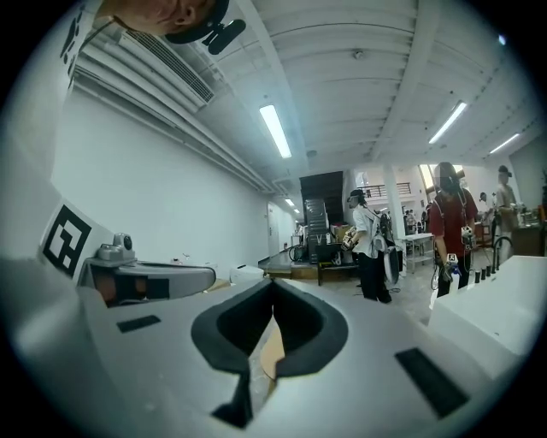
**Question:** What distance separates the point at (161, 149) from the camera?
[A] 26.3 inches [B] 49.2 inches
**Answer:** [B]

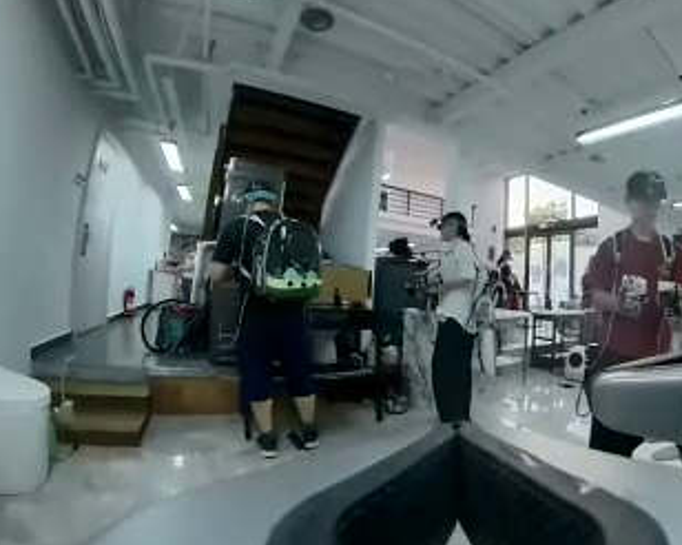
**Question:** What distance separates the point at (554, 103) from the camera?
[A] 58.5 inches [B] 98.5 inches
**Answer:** [B]

